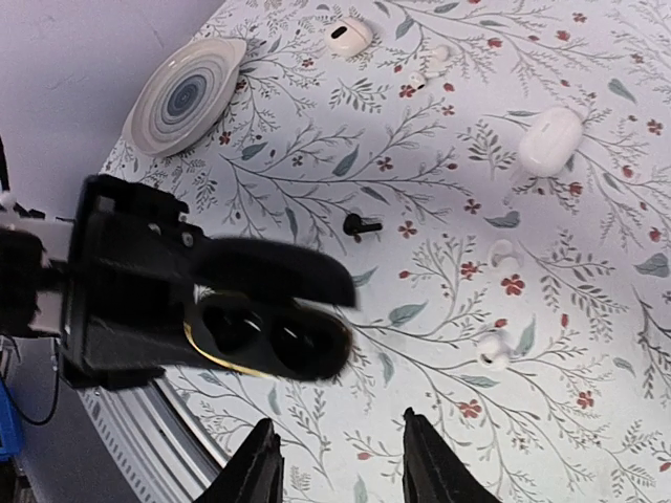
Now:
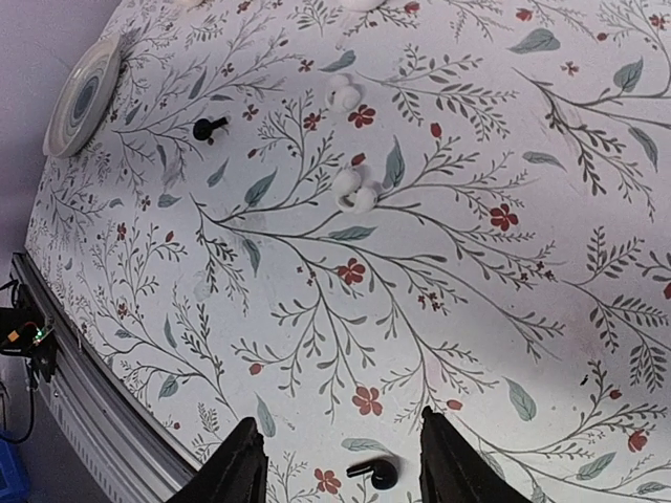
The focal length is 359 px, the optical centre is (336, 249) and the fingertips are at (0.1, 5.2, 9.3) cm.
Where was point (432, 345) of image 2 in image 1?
[510, 471]
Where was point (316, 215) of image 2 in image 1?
[454, 356]
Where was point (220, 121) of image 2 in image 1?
[374, 225]
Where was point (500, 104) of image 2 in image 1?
[614, 314]
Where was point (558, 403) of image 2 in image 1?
out of view
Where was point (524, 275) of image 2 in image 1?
[584, 440]
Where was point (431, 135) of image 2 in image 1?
[560, 324]
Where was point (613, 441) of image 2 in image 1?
out of view
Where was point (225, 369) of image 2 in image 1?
[332, 448]
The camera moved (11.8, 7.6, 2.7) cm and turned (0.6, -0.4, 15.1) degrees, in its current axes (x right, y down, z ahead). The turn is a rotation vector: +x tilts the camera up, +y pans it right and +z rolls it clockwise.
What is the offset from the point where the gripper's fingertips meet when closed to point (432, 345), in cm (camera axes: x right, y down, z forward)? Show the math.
Match in image 1: (510, 471)
Lens distortion: too large to triangulate
Depth ≈ 17.6 cm
Right of the camera ≈ 4.9 cm
Down from the camera ≈ 5.0 cm
From the fingertips = (right, down, depth) - fingertips = (4.9, 5.0, 17.6) - (0.1, 5.2, 9.3) = (4.8, -0.2, 8.3) cm
Between the fingers? no
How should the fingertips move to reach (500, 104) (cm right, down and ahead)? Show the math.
Match in image 1: (614, 314)
Lens distortion: too large to triangulate
Depth ≈ 17.5 cm
Right of the camera ≈ 9.2 cm
Down from the camera ≈ -8.1 cm
From the fingertips = (right, down, depth) - fingertips = (9.2, -8.1, 17.5) - (0.1, 5.2, 9.3) = (9.1, -13.3, 8.2) cm
Between the fingers? no
